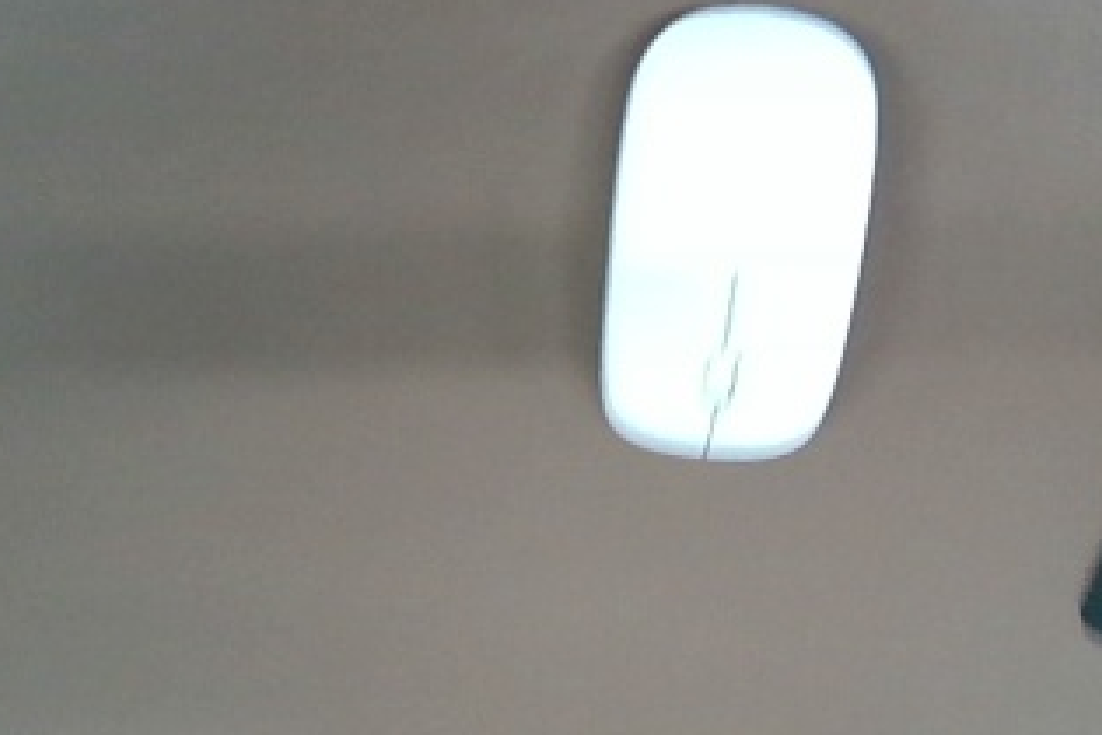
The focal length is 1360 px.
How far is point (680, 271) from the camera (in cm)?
31.6
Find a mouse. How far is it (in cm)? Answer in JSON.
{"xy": [746, 134], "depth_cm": 30.7}
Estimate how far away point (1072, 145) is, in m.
0.325
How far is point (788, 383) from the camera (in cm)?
32.9
